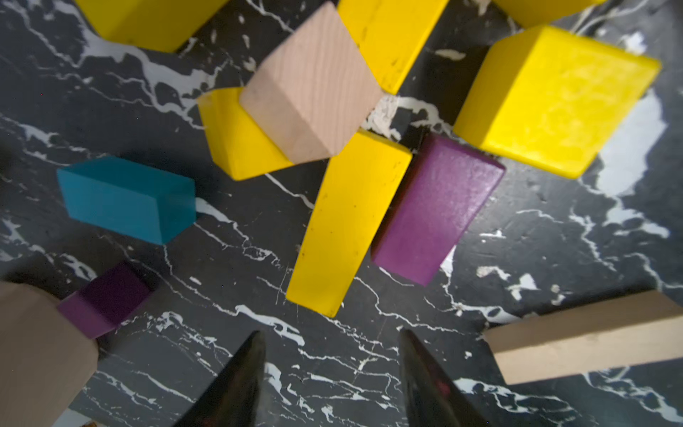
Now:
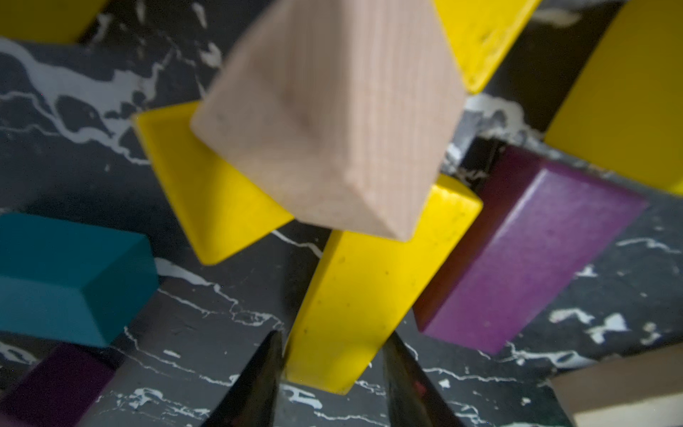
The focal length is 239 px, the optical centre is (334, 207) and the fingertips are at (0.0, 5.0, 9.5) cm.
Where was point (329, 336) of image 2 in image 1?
[319, 259]
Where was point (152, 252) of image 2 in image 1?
[195, 192]
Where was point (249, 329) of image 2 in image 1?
[254, 262]
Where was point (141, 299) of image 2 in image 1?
[183, 226]
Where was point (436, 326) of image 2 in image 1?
[382, 256]
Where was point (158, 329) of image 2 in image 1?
[189, 258]
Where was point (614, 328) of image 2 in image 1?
[528, 287]
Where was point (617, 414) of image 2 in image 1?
[527, 357]
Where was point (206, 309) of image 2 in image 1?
[225, 243]
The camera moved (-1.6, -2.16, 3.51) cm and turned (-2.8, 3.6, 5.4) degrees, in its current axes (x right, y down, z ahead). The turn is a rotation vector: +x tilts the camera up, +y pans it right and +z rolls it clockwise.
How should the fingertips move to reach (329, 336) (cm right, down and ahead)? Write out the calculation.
Match in image 1: (319, 259)
Lens distortion: small
With the camera's turn undone = (319, 259) rotated by (2.8, -3.6, -5.4) degrees = (308, 249)
Parallax in y = 249 - 336 = -87 px
Pixels from centre = 249 - 207 = 42 px
Depth = (focal length × move down - pixels from centre × move ahead) / parallax = (239 × (-2.16) - 42 × 3.51) / (-87) = (-516.24 - 147.42) / (-87) = -663.66 / (-87) = 7.6 cm
Right of the camera ≈ -0.1 cm
Down from the camera ≈ 3.8 cm
From the fingertips = (right, down, depth) - fingertips = (-0.1, 3.8, 7.6) - (0.0, 5.0, 9.5) = (-0.1, -1.2, -1.9) cm
Between the fingers? no
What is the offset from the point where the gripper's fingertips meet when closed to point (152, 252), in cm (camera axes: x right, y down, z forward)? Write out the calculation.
Match in image 1: (195, 192)
Lens distortion: small
With the camera's turn undone = (195, 192) rotated by (2.8, -3.6, -5.4) degrees = (172, 194)
Parallax in y = 194 - 252 = -58 px
Pixels from centre = 194 - 207 = -13 px
Depth = (focal length × move down - pixels from centre × move ahead) / parallax = (239 × (-2.16) - (-13) × 3.51) / (-58) = (-516.24 - (-45.63)) / (-58) = -470.61 / (-58) = 8.1 cm
Right of the camera = (x - centre x) × depth / focal length = (152 - 334) × 8.1 / 239 = -6.2 cm
Down from the camera = (y - centre y) × depth / focal length = (252 - 207) × 8.1 / 239 = 1.5 cm
From the fingertips = (right, down, depth) - fingertips = (-6.2, 1.5, 8.1) - (0.0, 5.0, 9.5) = (-6.2, -3.5, -1.4) cm
Between the fingers? no
